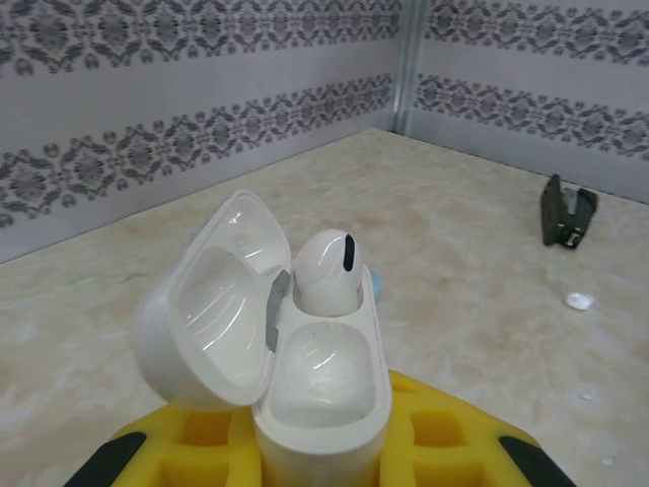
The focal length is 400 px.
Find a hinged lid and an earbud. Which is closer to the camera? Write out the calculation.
Hinged lid: at (206, 332), depth ≈ 5.9 cm
Earbud: at (328, 263), depth ≈ 8.8 cm
Depths: 5.9 < 8.8
Closer to the camera: hinged lid
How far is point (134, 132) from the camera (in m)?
0.45
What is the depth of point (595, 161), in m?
0.68
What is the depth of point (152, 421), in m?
0.07
